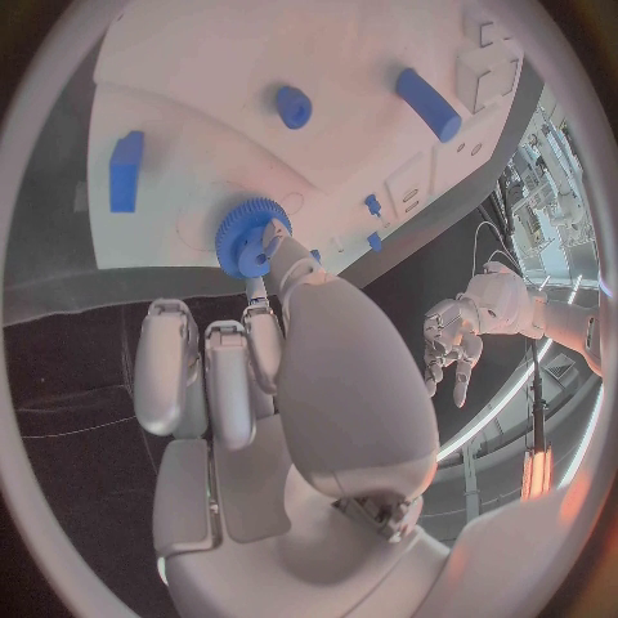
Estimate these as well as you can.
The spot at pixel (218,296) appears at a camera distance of 23 centimetres.
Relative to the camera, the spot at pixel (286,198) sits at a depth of 13 centimetres.
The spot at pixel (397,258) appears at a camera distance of 56 centimetres.
